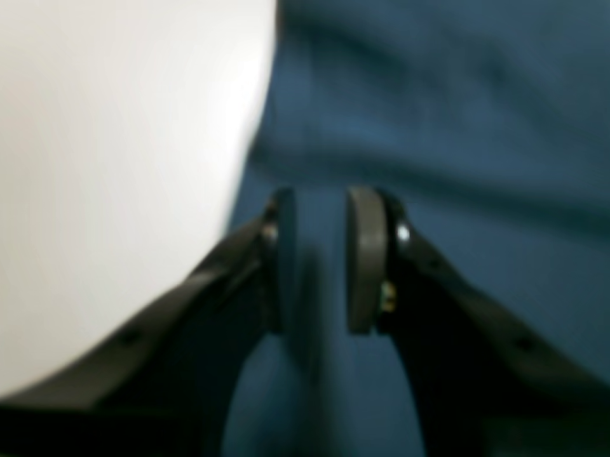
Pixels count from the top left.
depth to the t-shirt at (484, 127) (millimetres) = 180
pixel (483, 230) distance to camera (millimetres) = 174
pixel (293, 342) distance from the t-shirt at (484, 127) (millimetres) = 149
lens-to-pixel (370, 147) distance (millimetres) = 169
pixel (360, 61) / pixel (50, 60) distance (millimetres) = 137
distance pixel (21, 65) to pixel (483, 230) (millimetres) = 223
